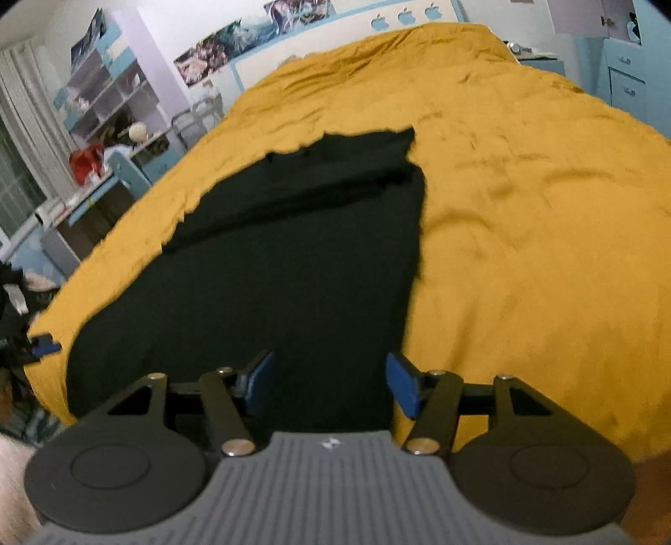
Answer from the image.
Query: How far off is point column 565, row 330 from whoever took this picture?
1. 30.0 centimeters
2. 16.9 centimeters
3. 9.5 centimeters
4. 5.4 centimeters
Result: 2
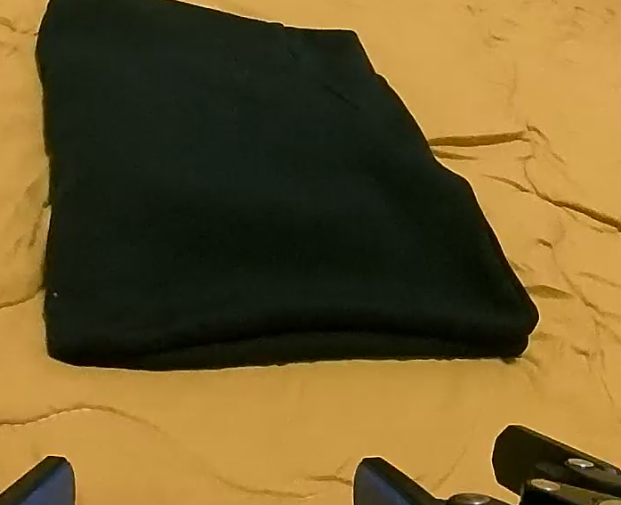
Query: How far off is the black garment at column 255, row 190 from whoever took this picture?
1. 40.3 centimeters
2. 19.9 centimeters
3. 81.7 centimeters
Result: 1
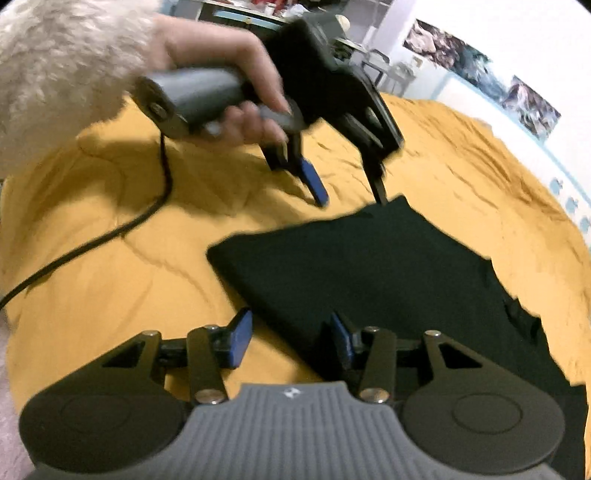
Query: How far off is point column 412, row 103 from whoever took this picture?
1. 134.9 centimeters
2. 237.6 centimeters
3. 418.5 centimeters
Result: 1
